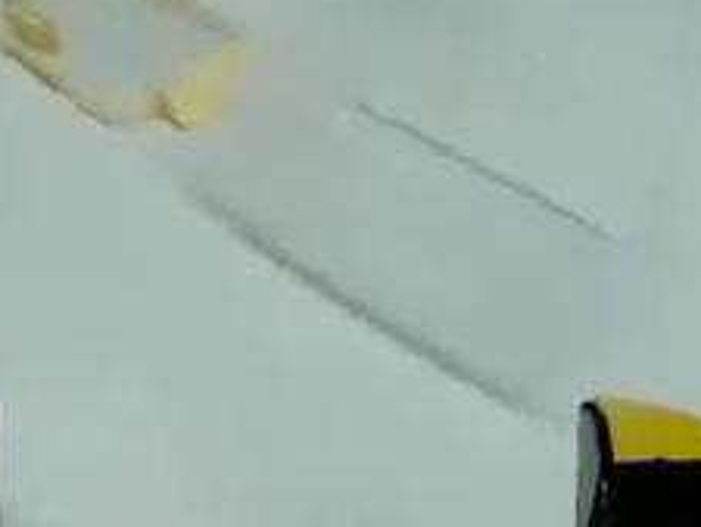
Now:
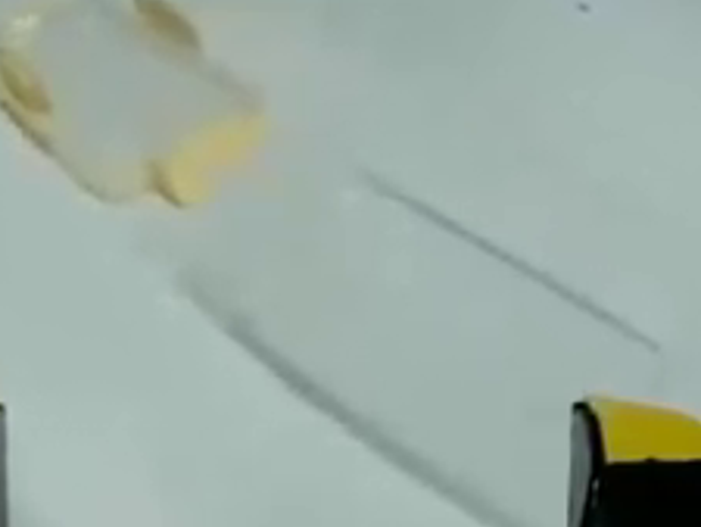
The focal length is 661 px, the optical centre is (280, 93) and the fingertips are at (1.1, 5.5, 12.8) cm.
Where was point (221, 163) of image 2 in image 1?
[219, 91]
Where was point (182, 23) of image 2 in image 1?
out of view
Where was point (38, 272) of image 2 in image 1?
[56, 190]
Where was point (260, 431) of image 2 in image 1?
[271, 317]
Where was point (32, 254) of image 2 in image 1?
[49, 174]
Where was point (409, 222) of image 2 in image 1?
[396, 142]
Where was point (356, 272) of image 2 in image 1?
[349, 182]
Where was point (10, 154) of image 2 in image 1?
[17, 91]
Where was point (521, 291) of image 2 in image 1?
[502, 201]
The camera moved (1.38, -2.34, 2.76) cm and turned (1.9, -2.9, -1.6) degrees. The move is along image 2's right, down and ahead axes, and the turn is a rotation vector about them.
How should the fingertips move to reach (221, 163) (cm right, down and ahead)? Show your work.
Match in image 1: (219, 91)
Lens distortion: small
With the camera's turn undone = (219, 91) rotated by (-1.9, 2.9, 1.6) degrees = (252, 112)
Shift in y = 112 - 163 = -51 px
Pixels from centre = 112 - 93 = 19 px
Depth = (focal length × move down - pixels from centre × move ahead) / shift = (661 × (-2.34) - 19 × 2.76) / (-51) = (-1546.74 - 52.44) / (-51) = -1599.18 / (-51) = 31.4 cm
Right of the camera = (x - centre x) × depth / focal length = (221 - 280) × 31.4 / 661 = -2.8 cm
Down from the camera = (y - centre y) × depth / focal length = (163 - 93) × 31.4 / 661 = 3.3 cm
Offset = (right, down, depth) - fingertips = (-2.8, 3.3, 31.4) - (1.1, 5.5, 12.8) = (-3.9, -2.2, 18.6) cm
If I closed now, would that point be between the fingertips? no
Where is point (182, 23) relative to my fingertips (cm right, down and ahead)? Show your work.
Match in image 1: out of view, so can't triangulate
Depth by eye ≈ 37.0 cm
Right of the camera = (x - centre x) × depth / focal length = (182 - 280) × 37.0 / 661 = -5.5 cm
Down from the camera = (y - centre y) × depth / focal length = (23 - 93) × 37.0 / 661 = -3.9 cm
Offset = (right, down, depth) - fingertips = (-5.5, -3.9, 37.0) - (1.1, 5.5, 12.8) = (-6.6, -9.4, 24.2) cm
If I closed now, would that point be between the fingertips? no
